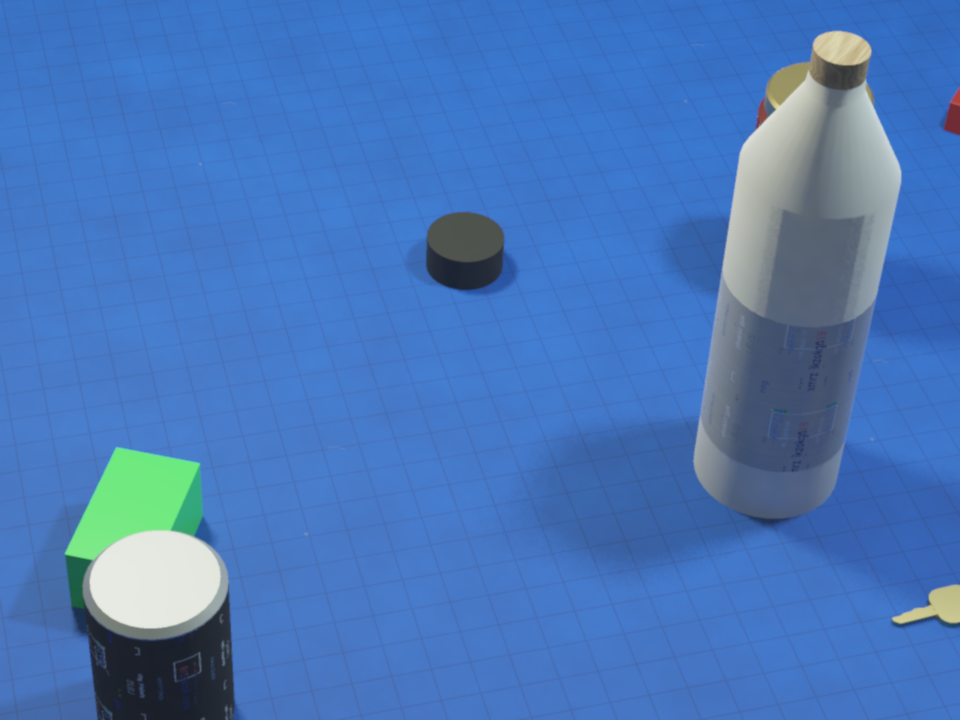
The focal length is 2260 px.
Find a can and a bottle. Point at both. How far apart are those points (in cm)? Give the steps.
Can: at (160, 629), depth ≈ 112.9 cm
Bottle: at (797, 291), depth ≈ 123.0 cm
Offset across the image ≈ 37.5 cm
Depth offset = 123.0 - 112.9 = 10.1 cm
Straight-line distance = √(offset across the image² + depth offset²) = √(37.5² + 10.1²) = 38.8 cm
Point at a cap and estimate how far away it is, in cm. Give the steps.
Position in the image: (464, 250)
Edges: (426, 251), (503, 251)
Apparent size = 503 - 426 = 77 px
Actual size ≈ 5.1 cm
Distance = focal length × actual size / apparent size = 2260 × 5.1 / 77 = 149.7 cm
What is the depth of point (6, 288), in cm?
147.4
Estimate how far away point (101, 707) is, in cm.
119.0
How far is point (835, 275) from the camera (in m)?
1.222
